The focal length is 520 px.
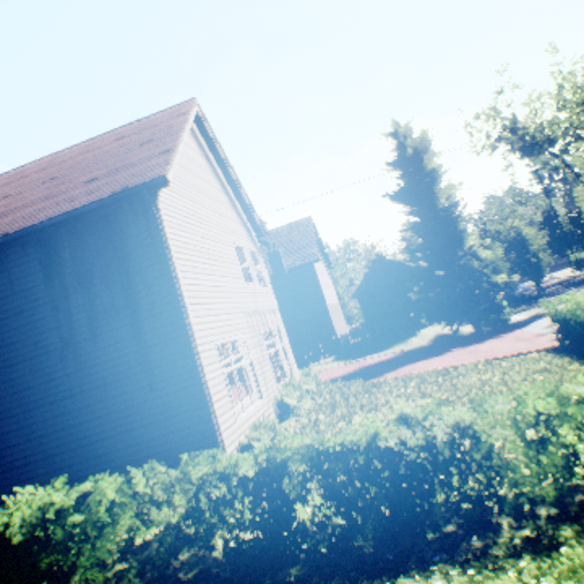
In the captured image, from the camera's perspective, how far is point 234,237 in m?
19.0

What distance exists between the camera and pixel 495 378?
17.2 meters

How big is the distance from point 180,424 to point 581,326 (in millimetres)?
13772

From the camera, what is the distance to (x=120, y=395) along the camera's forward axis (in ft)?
41.9

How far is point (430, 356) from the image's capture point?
88.1 feet

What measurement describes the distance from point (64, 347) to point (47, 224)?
3.03 metres

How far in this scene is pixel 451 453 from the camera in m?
7.69

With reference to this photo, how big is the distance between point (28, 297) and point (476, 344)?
21632 mm

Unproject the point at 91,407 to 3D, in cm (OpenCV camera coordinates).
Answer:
(-473, 262, 1292)

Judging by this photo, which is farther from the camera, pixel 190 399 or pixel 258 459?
pixel 190 399

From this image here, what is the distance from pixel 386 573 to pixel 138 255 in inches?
344

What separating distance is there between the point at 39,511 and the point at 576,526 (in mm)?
7793

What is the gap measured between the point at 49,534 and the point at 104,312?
206 inches

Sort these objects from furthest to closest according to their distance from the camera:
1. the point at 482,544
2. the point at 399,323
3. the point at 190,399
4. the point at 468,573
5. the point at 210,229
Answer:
the point at 399,323 > the point at 210,229 > the point at 190,399 > the point at 482,544 > the point at 468,573

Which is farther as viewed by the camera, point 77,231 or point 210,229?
point 210,229

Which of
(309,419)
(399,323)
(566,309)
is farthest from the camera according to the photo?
(399,323)

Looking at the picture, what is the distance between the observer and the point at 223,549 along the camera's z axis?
8286 mm

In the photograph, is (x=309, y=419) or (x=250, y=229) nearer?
(x=309, y=419)

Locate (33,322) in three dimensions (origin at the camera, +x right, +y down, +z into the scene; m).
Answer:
(-6.41, 0.64, 13.23)

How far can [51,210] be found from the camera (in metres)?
13.4

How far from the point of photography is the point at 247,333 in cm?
1677

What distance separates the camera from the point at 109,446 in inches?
505

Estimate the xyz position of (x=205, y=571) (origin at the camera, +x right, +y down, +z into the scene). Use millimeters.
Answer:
(-1229, 3881, 8132)
